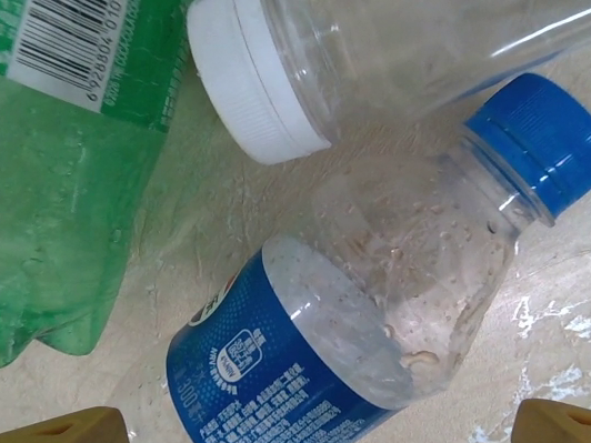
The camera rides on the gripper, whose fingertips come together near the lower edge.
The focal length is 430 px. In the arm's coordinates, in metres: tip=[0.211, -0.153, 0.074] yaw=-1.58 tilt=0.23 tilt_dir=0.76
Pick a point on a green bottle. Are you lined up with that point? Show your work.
Green bottle: at (70, 80)
Where the gripper would land: (317, 415)
Offset right in the picture: about -0.052 m
Offset up in the picture: about 0.071 m
Picture right, in the arm's axes = (cos(yaw), sin(yaw)) = (cos(-1.58), sin(-1.58)) = (-0.009, -1.000)
Picture up, in the arm's axes = (-sin(yaw), cos(yaw)) = (1.000, -0.009)
Move = offset right * picture right + offset up * picture up = -0.052 * (-0.009, -1.000) + 0.071 * (1.000, -0.009) = (0.071, 0.051) m
Goal = tip + move = (0.211, -0.153) + (0.071, 0.051) = (0.282, -0.102) m
Distance to move = sqrt(0.071^2 + 0.051^2) = 0.087 m
Lined up (within 0.02 m)? 0.087 >= 0.02, so no
